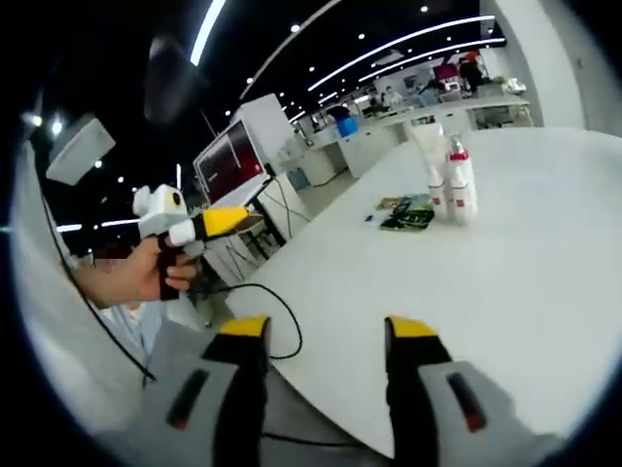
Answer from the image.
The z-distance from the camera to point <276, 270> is 50 centimetres.
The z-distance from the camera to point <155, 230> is 20 centimetres.
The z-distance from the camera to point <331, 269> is 40 centimetres.
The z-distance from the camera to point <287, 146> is 407 centimetres.
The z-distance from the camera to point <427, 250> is 32 centimetres.
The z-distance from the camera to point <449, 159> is 29 centimetres.
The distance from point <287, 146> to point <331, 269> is 417 centimetres.
